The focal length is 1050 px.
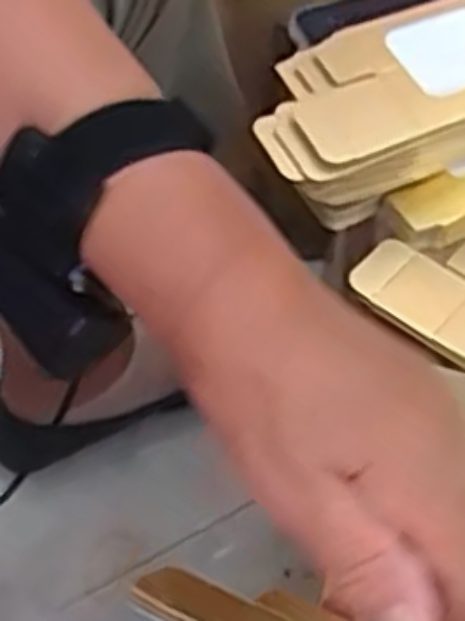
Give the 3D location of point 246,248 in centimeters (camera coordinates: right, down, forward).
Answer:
(0.5, -2.0, 34.2)

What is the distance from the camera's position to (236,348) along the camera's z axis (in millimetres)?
321

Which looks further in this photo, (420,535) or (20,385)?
(20,385)

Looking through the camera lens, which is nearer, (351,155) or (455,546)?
(455,546)

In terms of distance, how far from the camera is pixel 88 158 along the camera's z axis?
347 mm

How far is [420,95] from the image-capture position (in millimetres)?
520

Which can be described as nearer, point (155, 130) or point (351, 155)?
point (155, 130)

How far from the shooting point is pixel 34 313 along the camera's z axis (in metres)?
0.39

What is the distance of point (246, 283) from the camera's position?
1.086 ft

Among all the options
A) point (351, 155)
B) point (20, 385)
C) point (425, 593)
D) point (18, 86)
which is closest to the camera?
point (425, 593)

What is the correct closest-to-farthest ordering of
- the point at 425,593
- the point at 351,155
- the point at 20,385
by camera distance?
the point at 425,593 → the point at 351,155 → the point at 20,385

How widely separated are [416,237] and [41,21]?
246 mm

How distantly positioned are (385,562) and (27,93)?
0.610ft

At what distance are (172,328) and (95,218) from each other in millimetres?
43

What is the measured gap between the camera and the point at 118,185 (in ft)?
1.11

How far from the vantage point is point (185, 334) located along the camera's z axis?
33.2 centimetres

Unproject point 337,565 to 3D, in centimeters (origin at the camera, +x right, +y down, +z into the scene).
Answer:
(3.2, 7.8, 31.5)

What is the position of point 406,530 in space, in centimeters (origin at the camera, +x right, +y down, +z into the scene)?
(5.4, 6.8, 32.1)

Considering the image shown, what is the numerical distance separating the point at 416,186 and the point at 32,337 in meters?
0.24

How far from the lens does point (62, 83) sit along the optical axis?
348mm

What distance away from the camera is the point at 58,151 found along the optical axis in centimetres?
34.7

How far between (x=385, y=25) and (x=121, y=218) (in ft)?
0.91
